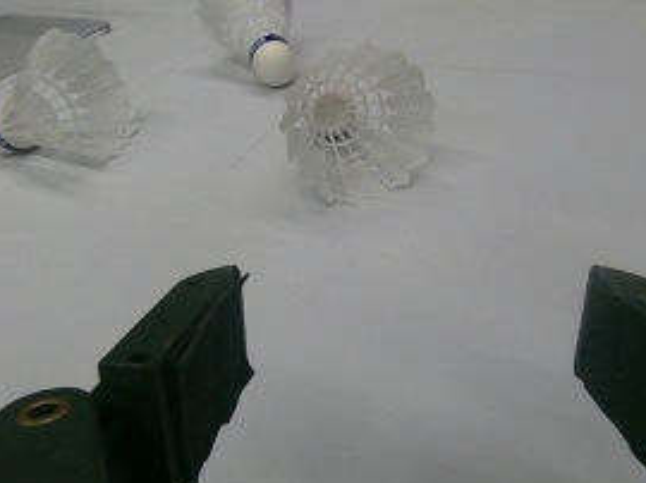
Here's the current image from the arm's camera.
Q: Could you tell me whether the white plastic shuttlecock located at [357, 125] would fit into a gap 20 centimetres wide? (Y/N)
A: Y
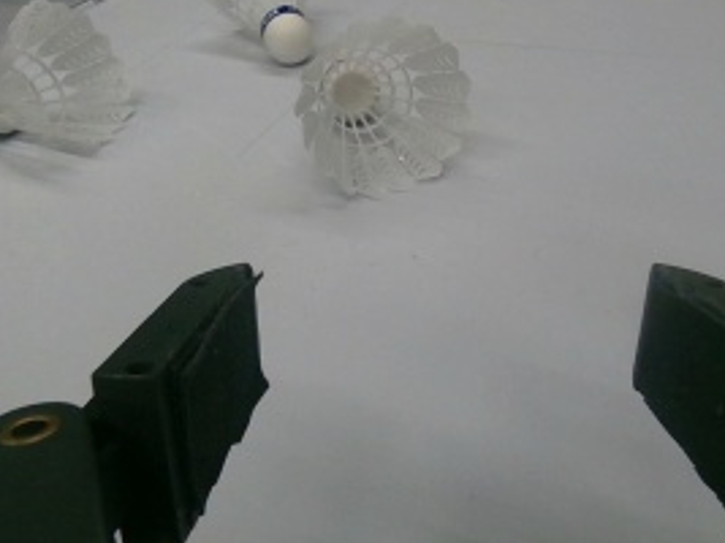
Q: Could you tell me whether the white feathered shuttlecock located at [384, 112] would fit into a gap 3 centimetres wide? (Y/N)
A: N
